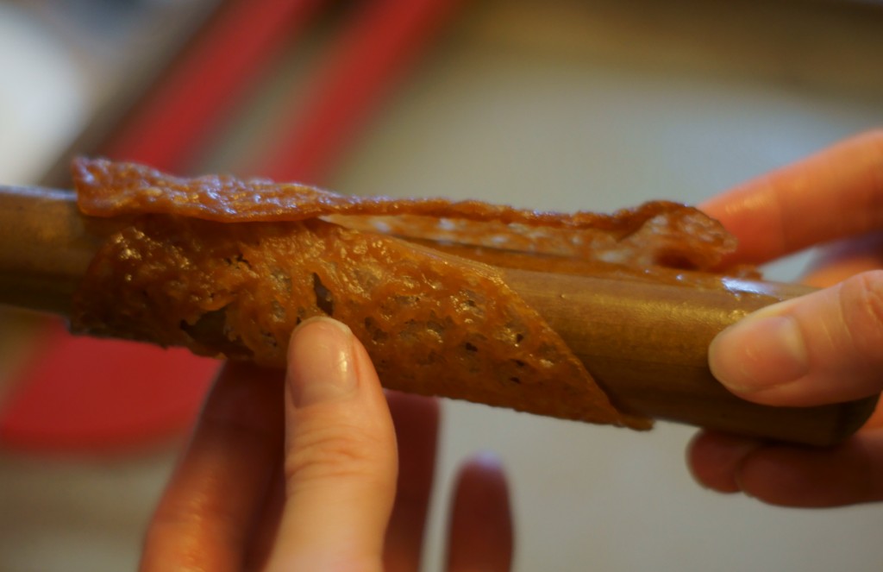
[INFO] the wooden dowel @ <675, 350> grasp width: 22 mm
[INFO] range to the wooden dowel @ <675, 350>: 161 mm
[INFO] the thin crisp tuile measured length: 104 mm
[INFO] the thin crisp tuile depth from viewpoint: 166 mm
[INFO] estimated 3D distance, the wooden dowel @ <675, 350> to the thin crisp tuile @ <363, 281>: 52 mm
